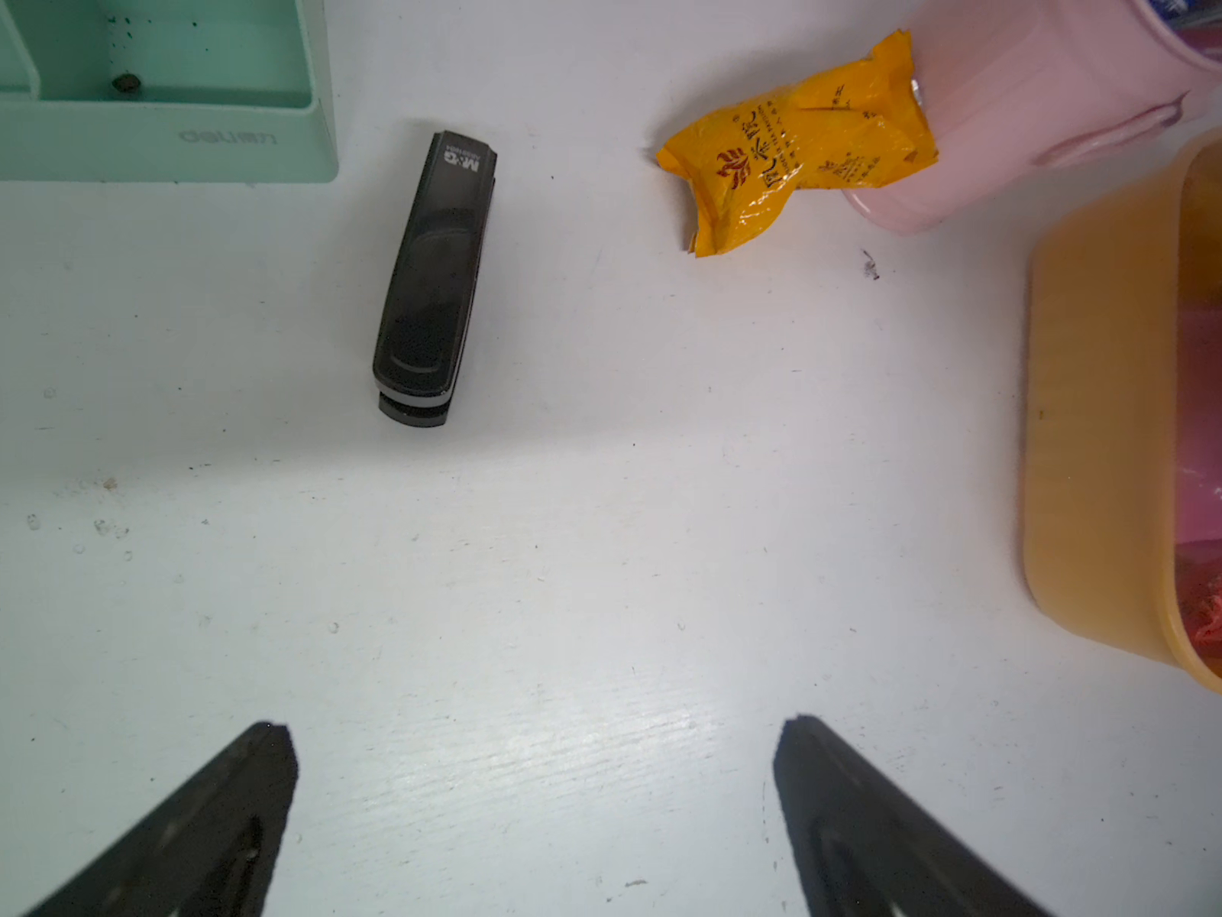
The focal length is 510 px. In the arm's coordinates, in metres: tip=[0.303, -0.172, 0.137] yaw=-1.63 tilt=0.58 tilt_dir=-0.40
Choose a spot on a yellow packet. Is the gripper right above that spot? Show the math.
Yellow packet: at (830, 131)
Going straight down, the gripper lands at: (477, 600)
Error right in the picture: about 0.141 m
Error up in the picture: about 0.185 m
Picture right, in the arm's axes = (cos(yaw), sin(yaw)) = (cos(-1.63), sin(-1.63)) = (-0.059, -0.998)
Picture up, in the arm's axes = (-sin(yaw), cos(yaw)) = (0.998, -0.059)
Move = error right * picture right + error up * picture up = 0.141 * (-0.059, -0.998) + 0.185 * (0.998, -0.059) = (0.176, -0.152) m
Target = tip + move = (0.303, -0.172) + (0.176, -0.152) = (0.479, -0.324) m
Distance to move = sqrt(0.176^2 + (-0.152)^2) = 0.233 m
Lined up (within 0.02 m)? 0.233 >= 0.02, so no
